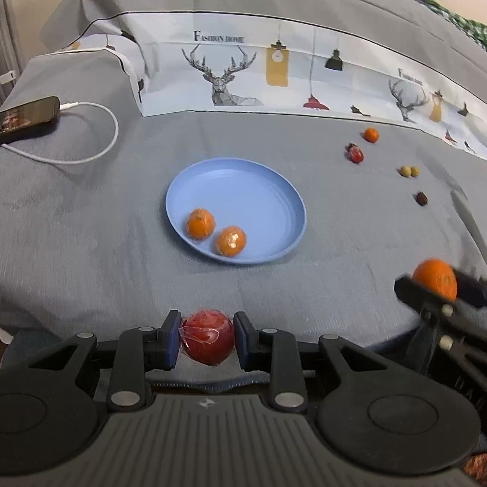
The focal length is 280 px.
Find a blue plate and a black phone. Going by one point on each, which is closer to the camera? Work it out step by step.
Blue plate: at (247, 191), depth ≈ 42.8 cm
Black phone: at (0, 127), depth ≈ 23.3 cm
Compare the depths: 23.3 < 42.8
Answer: black phone
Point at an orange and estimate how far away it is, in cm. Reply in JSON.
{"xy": [435, 278], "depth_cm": 13.1}
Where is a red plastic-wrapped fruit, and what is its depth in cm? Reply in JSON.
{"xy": [207, 342], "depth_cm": 12.7}
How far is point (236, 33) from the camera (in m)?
0.548
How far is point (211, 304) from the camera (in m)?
0.329
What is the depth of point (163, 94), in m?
0.592
